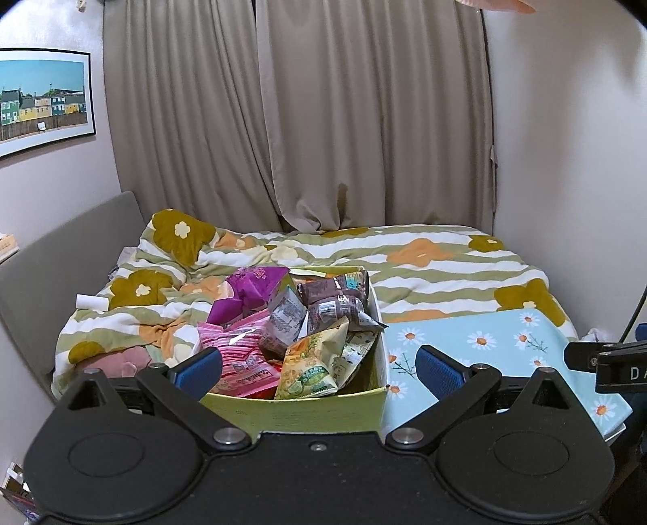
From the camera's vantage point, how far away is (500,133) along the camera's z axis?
1.250 metres

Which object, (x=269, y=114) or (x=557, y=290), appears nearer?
(x=557, y=290)

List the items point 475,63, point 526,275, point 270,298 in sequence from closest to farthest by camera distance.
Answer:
1. point 270,298
2. point 526,275
3. point 475,63

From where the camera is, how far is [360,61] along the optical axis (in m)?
1.178

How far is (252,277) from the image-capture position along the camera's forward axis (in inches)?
16.34

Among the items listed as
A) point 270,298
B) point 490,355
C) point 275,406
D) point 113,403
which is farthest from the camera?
point 490,355

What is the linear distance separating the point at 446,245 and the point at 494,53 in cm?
112.5

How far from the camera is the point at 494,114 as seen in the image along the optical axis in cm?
125.7

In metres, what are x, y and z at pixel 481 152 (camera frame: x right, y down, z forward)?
(0.889, -0.702, 1.365)

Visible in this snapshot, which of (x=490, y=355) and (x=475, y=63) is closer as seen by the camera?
(x=490, y=355)

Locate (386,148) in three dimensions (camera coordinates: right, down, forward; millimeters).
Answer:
(362, -702, 1461)

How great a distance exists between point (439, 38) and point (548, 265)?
1.245 metres

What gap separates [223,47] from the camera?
1.110 metres

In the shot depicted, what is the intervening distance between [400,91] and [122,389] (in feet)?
5.342

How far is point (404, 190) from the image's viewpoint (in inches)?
60.86

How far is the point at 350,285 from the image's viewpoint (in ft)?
1.322

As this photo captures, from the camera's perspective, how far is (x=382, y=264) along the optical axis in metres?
1.177

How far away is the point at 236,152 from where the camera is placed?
141.9 centimetres

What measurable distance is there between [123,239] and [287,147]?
96.1 cm

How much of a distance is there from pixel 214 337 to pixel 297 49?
55.93 inches

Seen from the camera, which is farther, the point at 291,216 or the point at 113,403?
the point at 291,216

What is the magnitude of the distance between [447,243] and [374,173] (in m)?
0.527

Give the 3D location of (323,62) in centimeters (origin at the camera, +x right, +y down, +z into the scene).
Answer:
(2.6, -105.3, 117.8)
